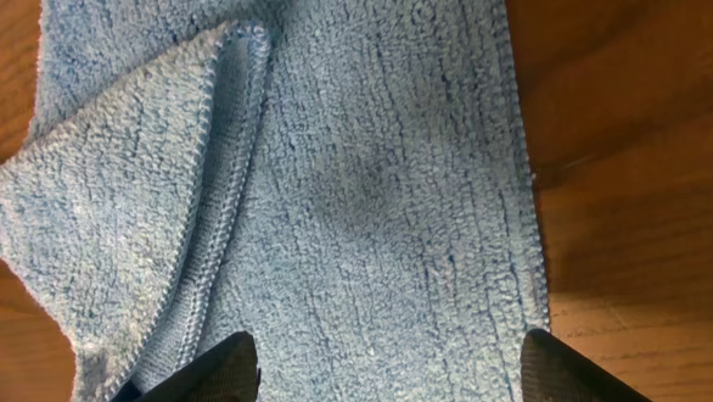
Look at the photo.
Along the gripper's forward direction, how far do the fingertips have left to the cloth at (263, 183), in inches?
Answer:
About 2.0 in along the axis.
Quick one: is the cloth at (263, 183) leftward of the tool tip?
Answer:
yes
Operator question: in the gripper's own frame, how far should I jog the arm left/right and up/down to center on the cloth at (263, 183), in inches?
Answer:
It's 1.6 in to the left and 1.1 in up.
